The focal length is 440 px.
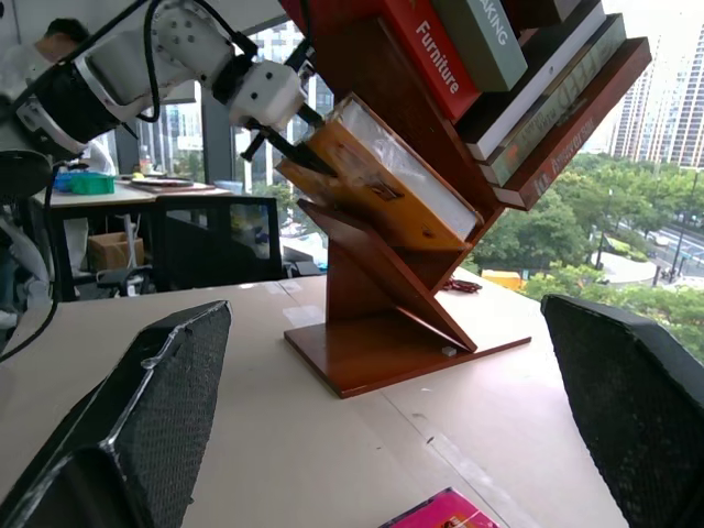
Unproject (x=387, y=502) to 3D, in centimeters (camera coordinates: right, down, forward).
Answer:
(3.1, 17.5, 31.7)

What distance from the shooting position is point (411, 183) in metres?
0.392

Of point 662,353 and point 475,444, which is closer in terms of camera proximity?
point 662,353

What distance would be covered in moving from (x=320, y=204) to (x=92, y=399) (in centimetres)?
47.6

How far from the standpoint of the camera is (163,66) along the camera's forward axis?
388 millimetres

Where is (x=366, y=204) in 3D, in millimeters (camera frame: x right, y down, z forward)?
(22, -63, 459)

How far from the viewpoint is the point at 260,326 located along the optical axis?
620mm

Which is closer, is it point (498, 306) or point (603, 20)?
point (603, 20)

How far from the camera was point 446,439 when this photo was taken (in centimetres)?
38.2

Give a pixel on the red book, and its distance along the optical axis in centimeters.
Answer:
(433, 50), 35.7 centimeters

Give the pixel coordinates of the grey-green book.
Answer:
[485, 39]

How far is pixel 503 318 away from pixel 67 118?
585 millimetres

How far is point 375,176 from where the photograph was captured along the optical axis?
1.310 ft

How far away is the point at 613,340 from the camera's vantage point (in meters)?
0.075

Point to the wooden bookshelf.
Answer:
[384,320]

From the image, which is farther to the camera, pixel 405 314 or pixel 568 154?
pixel 405 314

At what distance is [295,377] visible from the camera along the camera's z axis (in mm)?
485

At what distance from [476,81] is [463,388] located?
0.302m

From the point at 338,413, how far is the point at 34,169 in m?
0.364

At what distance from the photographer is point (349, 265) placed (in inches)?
23.08
